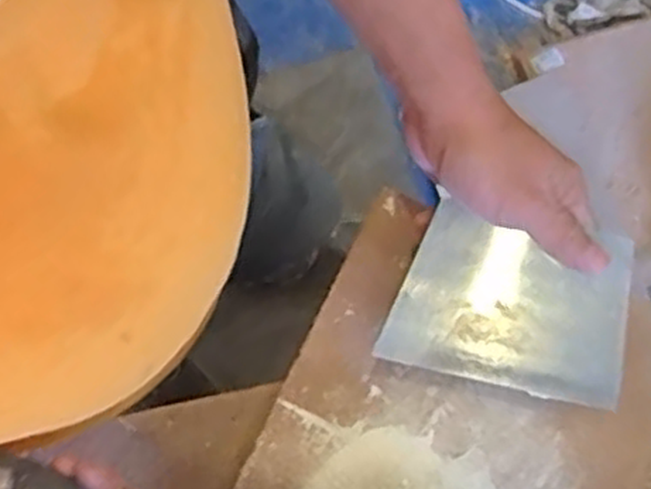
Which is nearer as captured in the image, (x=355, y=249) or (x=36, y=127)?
(x=36, y=127)

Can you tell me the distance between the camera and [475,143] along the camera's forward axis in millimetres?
448

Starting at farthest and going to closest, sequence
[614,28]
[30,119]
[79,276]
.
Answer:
[614,28] > [79,276] > [30,119]

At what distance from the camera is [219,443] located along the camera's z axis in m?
0.53

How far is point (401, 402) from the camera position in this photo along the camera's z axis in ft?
1.70

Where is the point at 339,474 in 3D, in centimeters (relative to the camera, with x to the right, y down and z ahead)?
(0.9, 14.1, 50.2)

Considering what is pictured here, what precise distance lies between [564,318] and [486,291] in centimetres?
4.8

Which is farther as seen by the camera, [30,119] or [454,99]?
[454,99]

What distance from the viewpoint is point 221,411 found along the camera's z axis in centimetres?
53.2

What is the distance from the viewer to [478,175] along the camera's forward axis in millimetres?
452

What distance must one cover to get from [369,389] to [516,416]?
0.307 feet

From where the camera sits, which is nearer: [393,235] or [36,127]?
[36,127]

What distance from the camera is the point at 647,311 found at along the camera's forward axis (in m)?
0.55

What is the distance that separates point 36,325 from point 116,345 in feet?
0.17

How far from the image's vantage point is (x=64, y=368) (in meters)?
0.30

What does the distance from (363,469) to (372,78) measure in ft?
4.25

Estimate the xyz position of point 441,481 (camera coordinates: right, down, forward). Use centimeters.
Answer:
(7.1, 14.6, 50.4)

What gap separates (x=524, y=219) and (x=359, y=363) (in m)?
0.14

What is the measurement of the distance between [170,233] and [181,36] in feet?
0.23

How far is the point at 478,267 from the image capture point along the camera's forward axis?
0.49 meters

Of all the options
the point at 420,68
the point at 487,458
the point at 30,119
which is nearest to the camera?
the point at 30,119

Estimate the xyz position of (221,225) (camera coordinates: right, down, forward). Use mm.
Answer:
(-44, -8, 352)

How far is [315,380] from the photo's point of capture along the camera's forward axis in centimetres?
51.9
